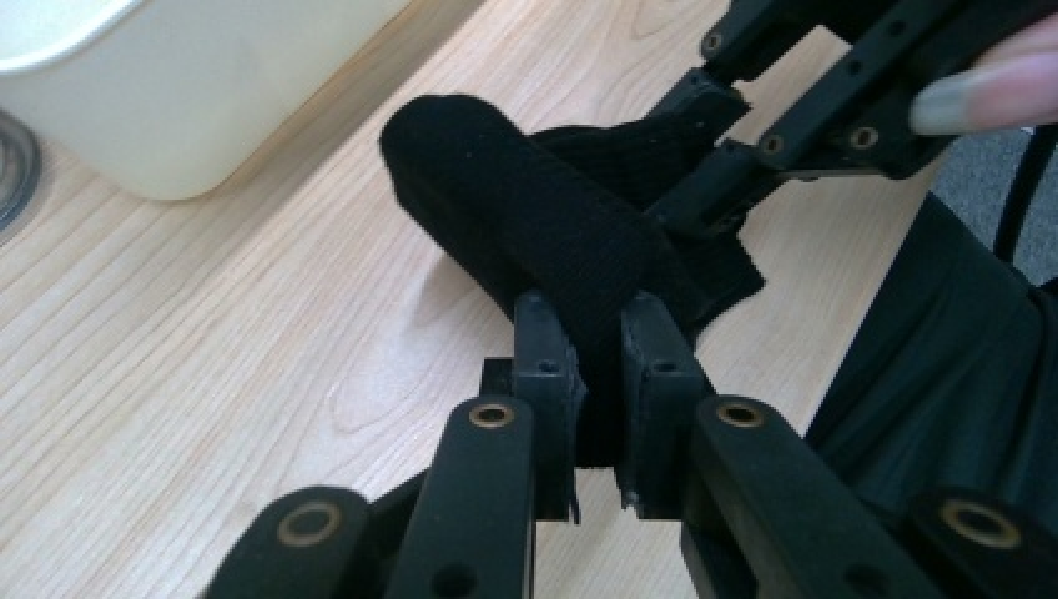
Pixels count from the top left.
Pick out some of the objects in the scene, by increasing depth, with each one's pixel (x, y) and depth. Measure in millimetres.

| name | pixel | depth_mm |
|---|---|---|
| round metal object | [732, 413] | 69 |
| round metal object | [867, 138] | 123 |
| white plastic bin | [163, 98] | 154 |
| round metal object | [8, 200] | 192 |

